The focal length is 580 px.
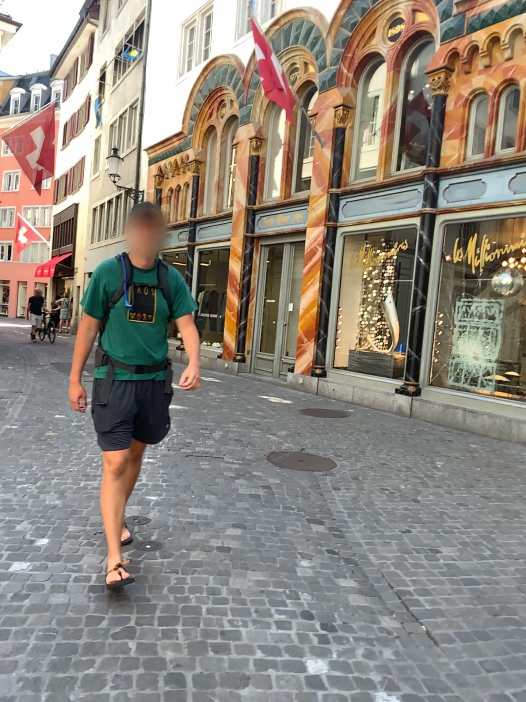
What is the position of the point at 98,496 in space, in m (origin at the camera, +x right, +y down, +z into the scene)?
(-1.05, 0.93, 3.69)

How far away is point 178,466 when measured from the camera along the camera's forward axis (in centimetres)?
498

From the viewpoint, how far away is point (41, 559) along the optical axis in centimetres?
305

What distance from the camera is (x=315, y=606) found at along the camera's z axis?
282 centimetres

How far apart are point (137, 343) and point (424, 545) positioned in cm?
224

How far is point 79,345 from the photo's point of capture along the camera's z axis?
311cm

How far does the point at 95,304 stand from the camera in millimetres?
3018

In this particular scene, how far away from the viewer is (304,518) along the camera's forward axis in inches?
160

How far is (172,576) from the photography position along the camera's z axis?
116 inches

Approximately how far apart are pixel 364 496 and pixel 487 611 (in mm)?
1789

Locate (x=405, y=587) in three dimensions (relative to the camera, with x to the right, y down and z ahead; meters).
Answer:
(0.76, 1.28, 3.14)

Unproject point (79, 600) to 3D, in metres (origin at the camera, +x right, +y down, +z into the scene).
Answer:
(-0.84, 1.14, 2.65)

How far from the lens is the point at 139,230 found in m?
2.90

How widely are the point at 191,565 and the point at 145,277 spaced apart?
1.55 meters

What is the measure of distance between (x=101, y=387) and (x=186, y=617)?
1192mm

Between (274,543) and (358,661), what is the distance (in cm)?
120

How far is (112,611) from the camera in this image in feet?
8.43
